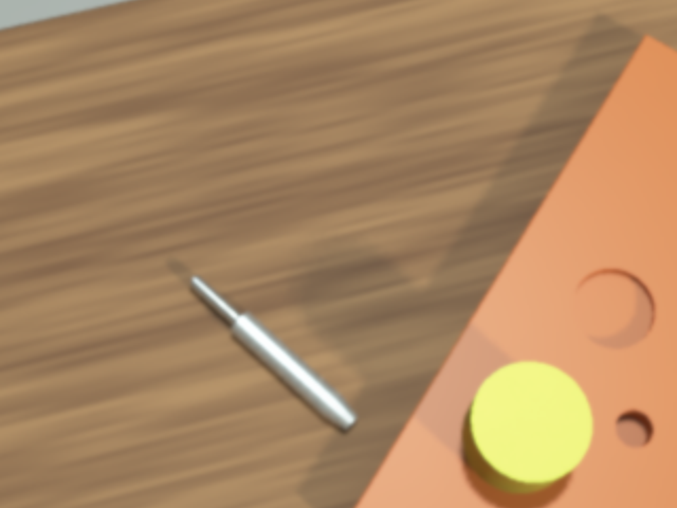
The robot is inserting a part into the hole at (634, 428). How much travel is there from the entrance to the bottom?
0.8 cm
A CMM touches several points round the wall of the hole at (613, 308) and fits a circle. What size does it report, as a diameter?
2.3 cm
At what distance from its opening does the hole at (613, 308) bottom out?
0.3 cm
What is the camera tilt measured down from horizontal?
73 degrees
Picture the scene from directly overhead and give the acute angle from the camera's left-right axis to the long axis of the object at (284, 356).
42 degrees
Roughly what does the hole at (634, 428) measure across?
1.0 cm
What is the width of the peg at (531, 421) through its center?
3.0 cm
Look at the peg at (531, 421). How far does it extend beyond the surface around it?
2.4 cm
